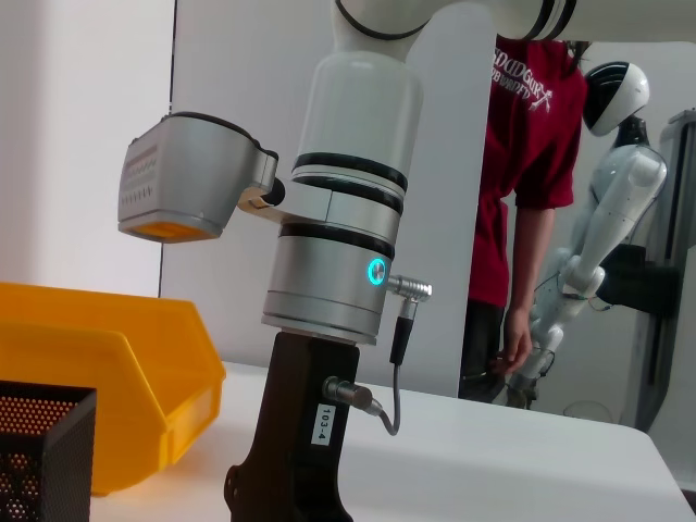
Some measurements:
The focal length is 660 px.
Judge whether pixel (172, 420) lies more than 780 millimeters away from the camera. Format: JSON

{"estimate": false}

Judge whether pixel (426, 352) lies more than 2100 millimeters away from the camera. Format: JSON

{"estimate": false}

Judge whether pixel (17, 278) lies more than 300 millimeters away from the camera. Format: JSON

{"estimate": true}

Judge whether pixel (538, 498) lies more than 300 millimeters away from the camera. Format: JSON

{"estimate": true}

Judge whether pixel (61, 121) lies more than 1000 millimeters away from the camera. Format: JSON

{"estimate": false}

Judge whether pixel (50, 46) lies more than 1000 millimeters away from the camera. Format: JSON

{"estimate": false}

